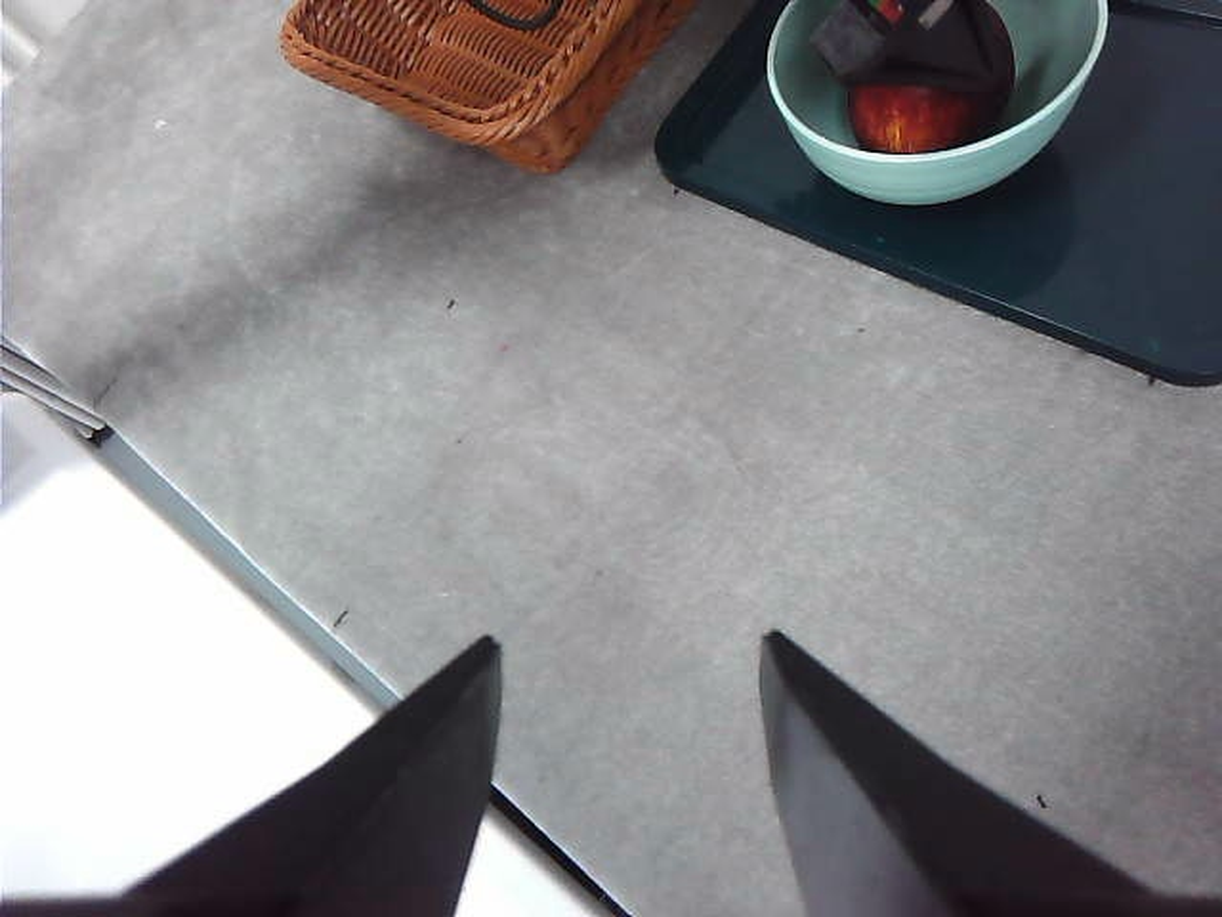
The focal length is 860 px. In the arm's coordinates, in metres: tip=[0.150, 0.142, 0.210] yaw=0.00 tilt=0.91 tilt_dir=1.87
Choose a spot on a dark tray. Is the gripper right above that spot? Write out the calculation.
Dark tray: pixel (1093, 249)
Going straight down, the gripper lands at: (832, 807)
Gap right in the image ≈ 0.118 m
Gap up in the image ≈ 0.193 m
Image right, in the arm's axes = (cos(yaw), sin(yaw)) = (cos(0.00), sin(0.00)) = (1.000, 0.000)
Image up, in the arm's axes = (-sin(yaw), cos(yaw)) = (0.000, 1.000)
Move = gap right · image right + gap up · image up = 0.118 · (1.000, 0.000) + 0.193 · (0.000, 1.000) = (0.118, 0.193) m
Goal = tip + move = (0.150, 0.142) + (0.118, 0.193) = (0.268, 0.335) m
Length of the move = √(0.118² + 0.193²) = 0.226 m
Lined up (within 0.02 m)? 0.226 ≥ 0.02, so no
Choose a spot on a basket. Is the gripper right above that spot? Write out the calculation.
Basket: pixel (520, 94)
Going straight down, the gripper lands at: (832, 807)
Gap right in the image ≈ -0.093 m
Gap up in the image ≈ 0.280 m
Image right, in the arm's axes = (cos(yaw), sin(yaw)) = (cos(0.00), sin(0.00)) = (1.000, 0.000)
Image up, in the arm's axes = (-sin(yaw), cos(yaw)) = (0.000, 1.000)
Move = gap right · image right + gap up · image up = -0.093 · (1.000, 0.000) + 0.280 · (0.000, 1.000) = (-0.093, 0.280) m
Goal = tip + move = (0.150, 0.142) + (-0.093, 0.280) = (0.057, 0.422) m
Length of the move = √((-0.093)² + 0.280²) = 0.295 m
Lined up (within 0.02 m)? 0.295 ≥ 0.02, so no
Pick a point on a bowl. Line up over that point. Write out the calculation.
Bowl: pixel (1054, 33)
Going straight down, the gripper lands at: (832, 807)
Gap right in the image ≈ 0.118 m
Gap up in the image ≈ 0.267 m
Image right, in the arm's axes = (cos(yaw), sin(yaw)) = (cos(0.00), sin(0.00)) = (1.000, 0.000)
Image up, in the arm's axes = (-sin(yaw), cos(yaw)) = (0.000, 1.000)
Move = gap right · image right + gap up · image up = 0.118 · (1.000, 0.000) + 0.267 · (0.000, 1.000) = (0.118, 0.267) m
Goal = tip + move = (0.150, 0.142) + (0.118, 0.267) = (0.268, 0.409) m
Length of the move = √(0.118² + 0.267²) = 0.292 m
Lined up already (within 0.02 m)? 0.292 ≥ 0.02, so no
